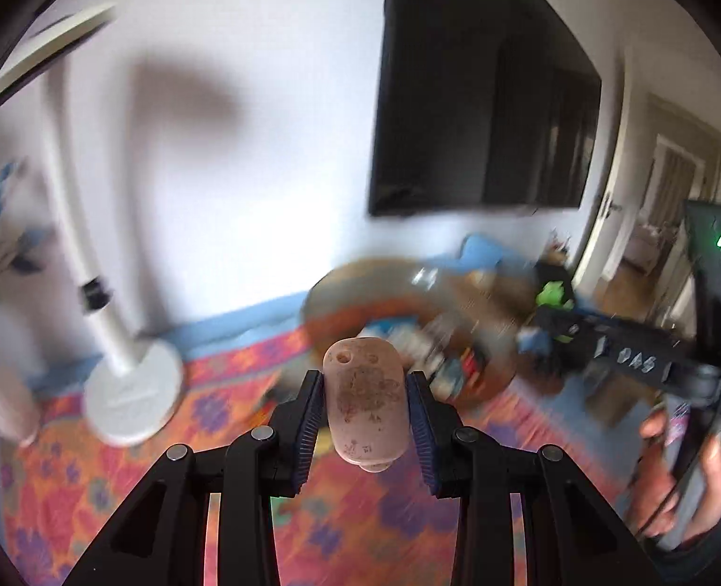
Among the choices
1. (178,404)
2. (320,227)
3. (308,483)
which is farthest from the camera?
(320,227)

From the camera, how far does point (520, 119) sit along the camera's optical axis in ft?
1.339

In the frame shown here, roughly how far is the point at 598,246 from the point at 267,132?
1889mm

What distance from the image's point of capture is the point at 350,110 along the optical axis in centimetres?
35.8

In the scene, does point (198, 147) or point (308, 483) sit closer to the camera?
point (308, 483)

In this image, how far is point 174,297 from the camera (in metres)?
0.359

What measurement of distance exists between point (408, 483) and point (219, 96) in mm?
471

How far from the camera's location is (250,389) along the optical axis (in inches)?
12.02

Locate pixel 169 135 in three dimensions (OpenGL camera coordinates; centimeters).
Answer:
(-22.5, 18.9, -25.1)

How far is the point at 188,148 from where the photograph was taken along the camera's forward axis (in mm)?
274

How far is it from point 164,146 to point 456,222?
0.579 m

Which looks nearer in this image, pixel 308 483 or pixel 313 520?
pixel 313 520

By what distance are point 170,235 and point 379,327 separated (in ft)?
1.003

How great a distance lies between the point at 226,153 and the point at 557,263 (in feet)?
1.548

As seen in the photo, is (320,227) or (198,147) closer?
(198,147)

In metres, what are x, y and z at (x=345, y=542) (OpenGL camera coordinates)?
(-0.013, -0.212, -0.178)

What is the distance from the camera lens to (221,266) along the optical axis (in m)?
0.384

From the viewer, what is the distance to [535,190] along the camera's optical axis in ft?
1.840

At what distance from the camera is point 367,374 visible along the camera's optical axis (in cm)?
11.8

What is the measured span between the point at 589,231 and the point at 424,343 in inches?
66.36

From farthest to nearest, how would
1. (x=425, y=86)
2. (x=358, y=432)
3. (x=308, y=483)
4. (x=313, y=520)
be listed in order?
1. (x=425, y=86)
2. (x=308, y=483)
3. (x=313, y=520)
4. (x=358, y=432)

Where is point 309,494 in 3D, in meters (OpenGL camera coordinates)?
(-0.047, -0.183, -0.215)

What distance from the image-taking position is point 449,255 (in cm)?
66.3
